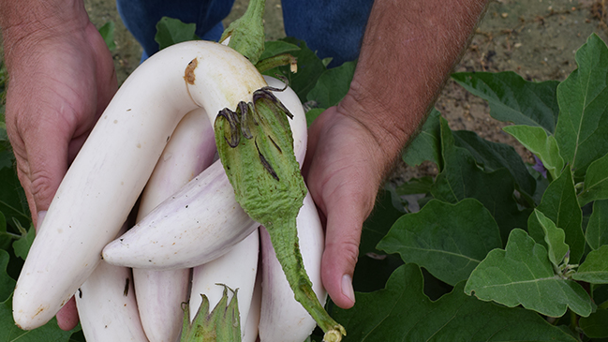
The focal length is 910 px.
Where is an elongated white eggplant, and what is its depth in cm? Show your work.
Pixel: (123, 165)
Edge pixels: (13, 311), (215, 44)
Size in the image = √((215 − 13)² + (311 − 44)²) = 335 px
Physical size ≈ 23.0 cm
Distance = focal length × physical size ÷ size in the image = 910 × 23.0 ÷ 335 = 62.5 cm
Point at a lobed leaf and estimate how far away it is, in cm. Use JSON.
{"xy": [440, 337], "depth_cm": 72.3}
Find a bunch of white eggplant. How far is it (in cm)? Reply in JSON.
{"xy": [163, 240], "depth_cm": 60.1}
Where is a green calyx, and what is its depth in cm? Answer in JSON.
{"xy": [272, 187], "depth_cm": 57.1}
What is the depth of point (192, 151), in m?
0.658
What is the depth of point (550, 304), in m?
0.674
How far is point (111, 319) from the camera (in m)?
0.652
